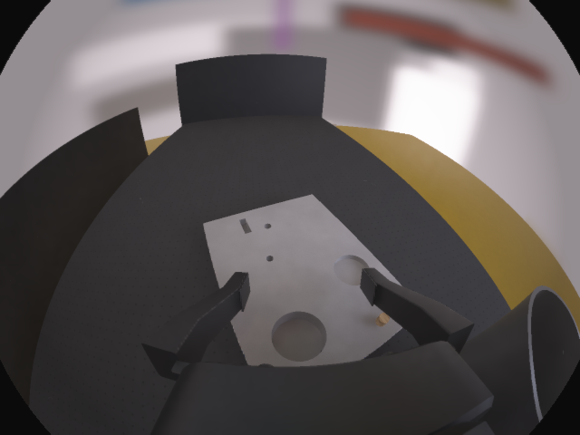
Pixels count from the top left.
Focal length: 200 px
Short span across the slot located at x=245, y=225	0.7 centimeters
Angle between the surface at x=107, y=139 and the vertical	0 deg
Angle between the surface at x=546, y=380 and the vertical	0 deg
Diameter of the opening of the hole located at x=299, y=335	3.6 centimeters
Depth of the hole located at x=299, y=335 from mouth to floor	1.5 centimeters
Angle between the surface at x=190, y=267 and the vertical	90 deg
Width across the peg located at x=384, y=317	0.8 centimeters
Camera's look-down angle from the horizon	39 deg
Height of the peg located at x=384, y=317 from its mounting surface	0.7 centimeters
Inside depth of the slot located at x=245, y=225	0.8 centimeters
